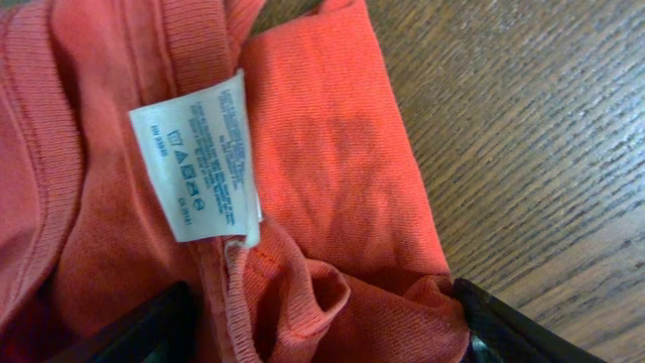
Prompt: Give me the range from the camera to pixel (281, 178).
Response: 9.3 cm

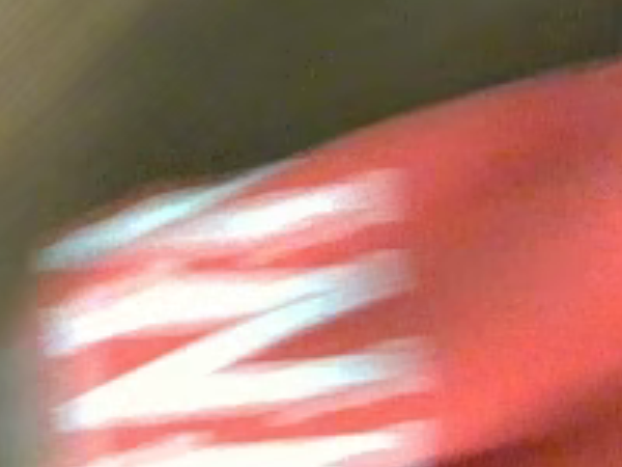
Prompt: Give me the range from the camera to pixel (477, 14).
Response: 21.8 cm

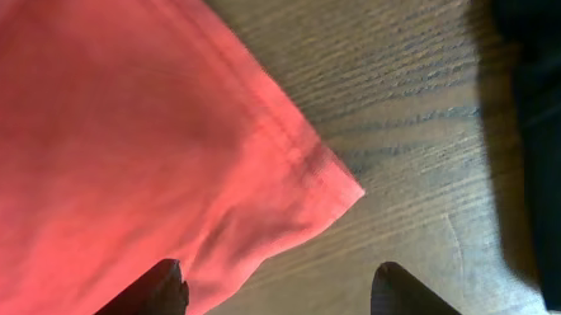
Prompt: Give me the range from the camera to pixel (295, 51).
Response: 15.5 cm

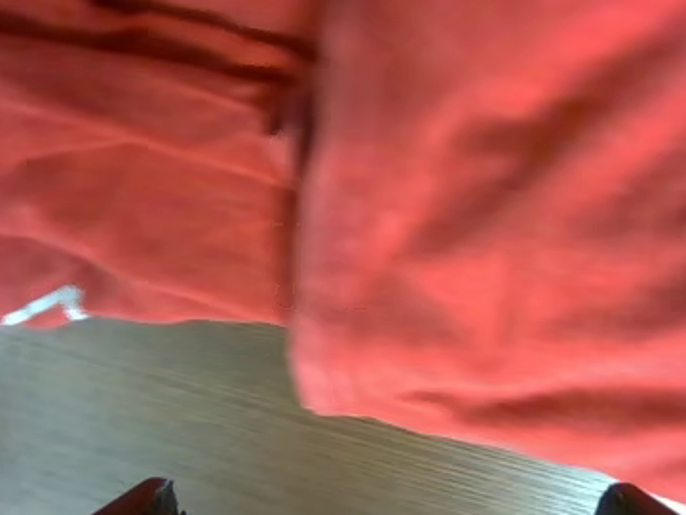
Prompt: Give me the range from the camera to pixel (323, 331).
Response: 17.2 cm

